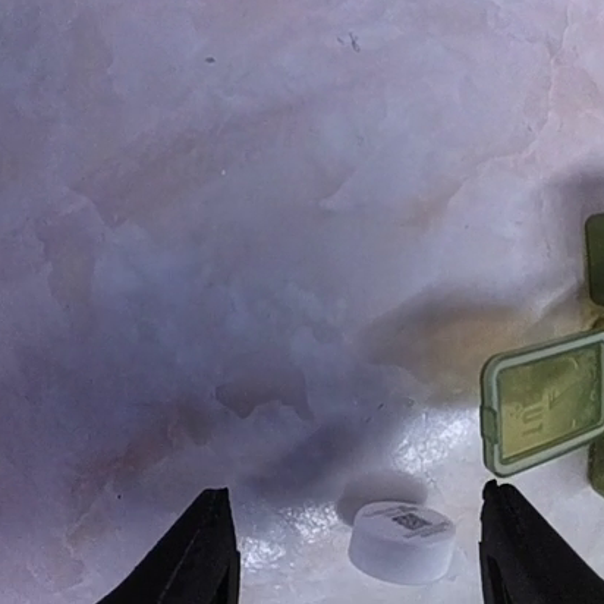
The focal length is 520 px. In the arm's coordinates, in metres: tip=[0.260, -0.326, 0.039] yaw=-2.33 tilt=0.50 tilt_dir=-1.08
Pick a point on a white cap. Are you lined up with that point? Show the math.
White cap: pixel (400, 541)
Where the gripper would land: (336, 457)
Gap right in the picture ≈ 0.012 m
Gap up in the picture ≈ -0.015 m
Picture right, in the arm's axes = (cos(yaw), sin(yaw)) = (cos(-2.33), sin(-2.33)) = (-0.688, -0.725)
Picture up, in the arm's axes = (-sin(yaw), cos(yaw)) = (0.725, -0.688)
Move = gap right × picture right + gap up × picture up = 0.012 × (-0.688, -0.725) + (-0.015) × (0.725, -0.688) = (-0.019, 0.002) m
Goal = tip + move = (0.260, -0.326) + (-0.019, 0.002) = (0.241, -0.324) m
Distance to move = √((-0.019)² + 0.002²) = 0.019 m
Lined up (within 0.02 m)? 0.019 < 0.02, so yes
